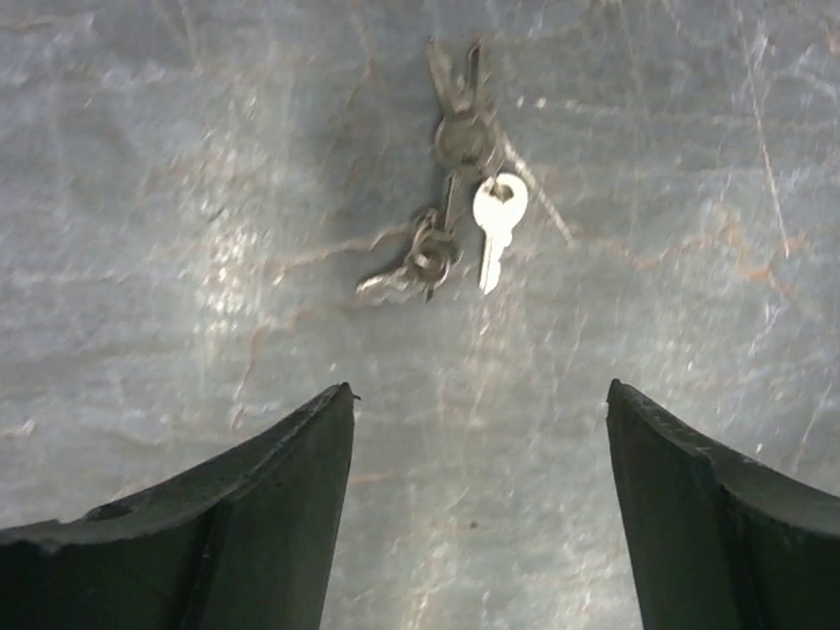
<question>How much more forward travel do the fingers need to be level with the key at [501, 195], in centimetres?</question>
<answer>Something like 7.8 centimetres.</answer>
